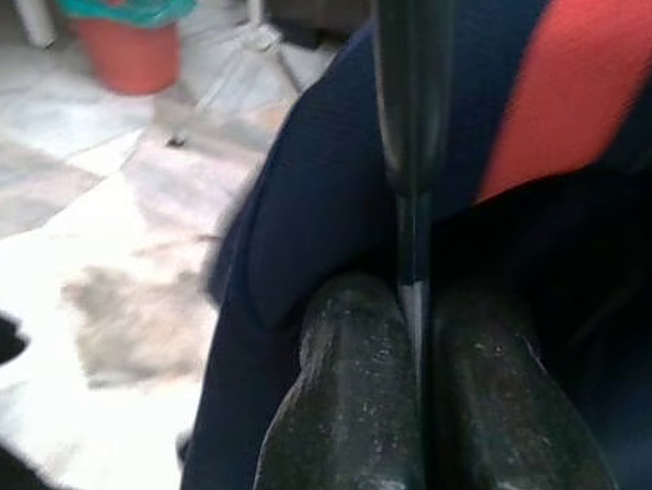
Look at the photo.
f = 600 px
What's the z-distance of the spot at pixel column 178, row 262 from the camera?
102.1 centimeters.

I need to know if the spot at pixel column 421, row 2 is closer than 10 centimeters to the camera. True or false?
True.

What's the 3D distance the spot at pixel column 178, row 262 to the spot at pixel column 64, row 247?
19.0 centimeters.

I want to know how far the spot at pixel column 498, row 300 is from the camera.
7.7 centimeters.

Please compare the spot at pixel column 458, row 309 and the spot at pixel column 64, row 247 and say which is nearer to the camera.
The spot at pixel column 458, row 309.

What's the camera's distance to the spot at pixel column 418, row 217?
7.1 centimeters.

